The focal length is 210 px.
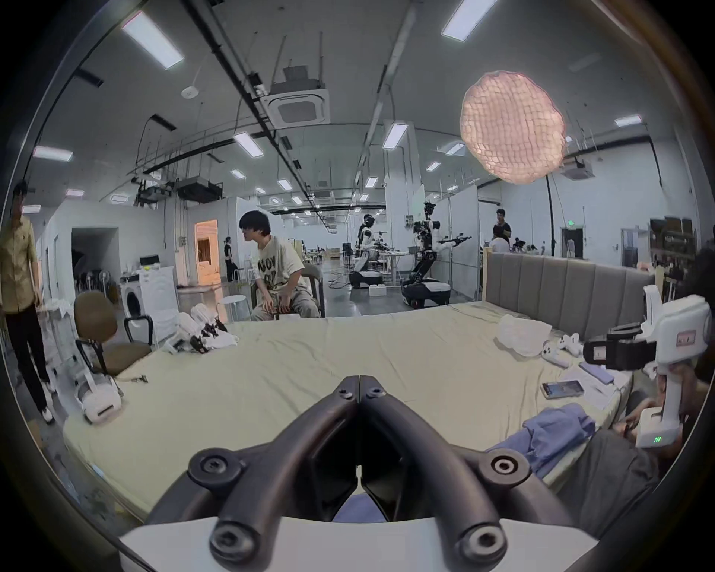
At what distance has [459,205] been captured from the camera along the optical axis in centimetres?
313.6

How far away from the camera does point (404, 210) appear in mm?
6089

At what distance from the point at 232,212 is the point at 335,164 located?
4257 mm

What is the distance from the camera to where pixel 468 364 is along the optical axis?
636 mm

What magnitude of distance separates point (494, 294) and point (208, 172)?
8.34 m

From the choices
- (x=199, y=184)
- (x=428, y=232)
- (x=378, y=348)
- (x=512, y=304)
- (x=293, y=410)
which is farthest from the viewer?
(x=199, y=184)

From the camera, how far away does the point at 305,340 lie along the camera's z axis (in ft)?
2.99

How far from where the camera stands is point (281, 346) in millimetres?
865

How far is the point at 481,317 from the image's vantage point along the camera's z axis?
105.6 centimetres

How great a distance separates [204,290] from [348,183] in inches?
262.70

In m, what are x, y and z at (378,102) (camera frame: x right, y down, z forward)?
(0.466, -4.145, 3.559)

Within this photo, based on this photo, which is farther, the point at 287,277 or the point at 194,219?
the point at 194,219

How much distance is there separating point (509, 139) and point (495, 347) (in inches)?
55.22

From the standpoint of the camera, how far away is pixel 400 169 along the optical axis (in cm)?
594.0

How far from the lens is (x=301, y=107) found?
8.258 ft

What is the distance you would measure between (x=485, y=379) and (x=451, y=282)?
11.566 ft

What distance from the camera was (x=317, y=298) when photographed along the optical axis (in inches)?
68.90

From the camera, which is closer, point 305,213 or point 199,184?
point 199,184

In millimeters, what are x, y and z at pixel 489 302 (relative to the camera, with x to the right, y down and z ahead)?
(922, 112, 1296)

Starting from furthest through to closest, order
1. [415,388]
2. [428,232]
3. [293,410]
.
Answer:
[428,232]
[415,388]
[293,410]

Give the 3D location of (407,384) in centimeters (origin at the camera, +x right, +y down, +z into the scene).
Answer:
(14.8, 29.1, 57.5)

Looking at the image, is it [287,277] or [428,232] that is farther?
[428,232]

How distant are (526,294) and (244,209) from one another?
8070 millimetres
